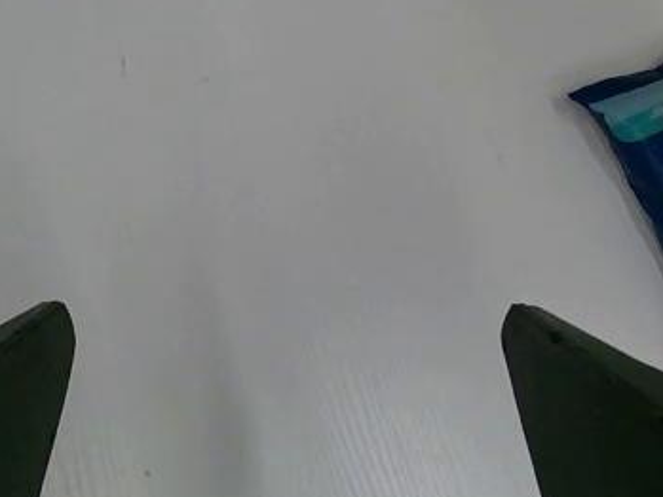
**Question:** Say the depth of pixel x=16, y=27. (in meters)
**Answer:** Around 0.405 m.

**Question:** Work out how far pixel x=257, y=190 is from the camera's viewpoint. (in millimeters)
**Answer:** 400 mm.

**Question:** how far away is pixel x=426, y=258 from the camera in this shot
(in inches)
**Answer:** It's 15.9 in away.

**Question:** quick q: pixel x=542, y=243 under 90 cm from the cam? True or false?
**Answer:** true

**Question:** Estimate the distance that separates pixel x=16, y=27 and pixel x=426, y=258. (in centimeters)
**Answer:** ~26.3 cm

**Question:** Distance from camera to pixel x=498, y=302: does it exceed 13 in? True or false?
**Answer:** true

